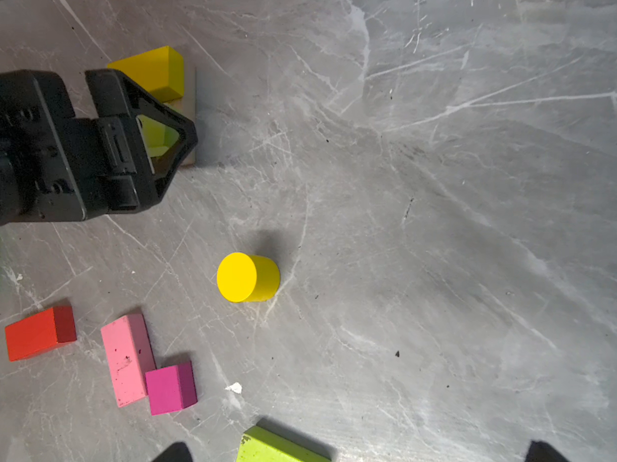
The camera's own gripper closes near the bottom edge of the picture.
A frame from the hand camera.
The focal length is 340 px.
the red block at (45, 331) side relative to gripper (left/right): left
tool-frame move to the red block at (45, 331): 10.2 inches to the left, then 3.3 inches down, then 6.7 inches forward
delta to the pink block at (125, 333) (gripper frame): 6.9 inches to the left, then 2.8 inches down, then 5.9 inches forward
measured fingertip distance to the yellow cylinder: 5.7 inches
